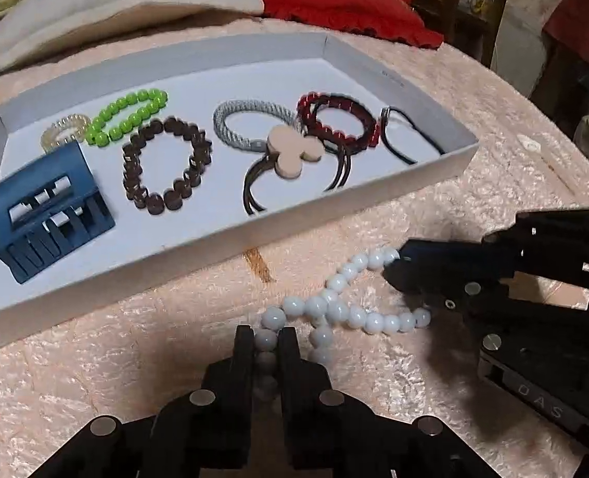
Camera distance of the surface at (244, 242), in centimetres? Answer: ~13.9 centimetres.
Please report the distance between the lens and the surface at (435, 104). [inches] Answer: ~9.1 inches.
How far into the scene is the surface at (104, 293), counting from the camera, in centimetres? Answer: ~11.2 centimetres.
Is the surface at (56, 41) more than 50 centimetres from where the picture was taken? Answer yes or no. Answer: No.
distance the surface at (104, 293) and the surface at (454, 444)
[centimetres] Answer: ~13.1 centimetres.
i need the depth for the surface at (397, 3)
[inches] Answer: ~16.8 inches.
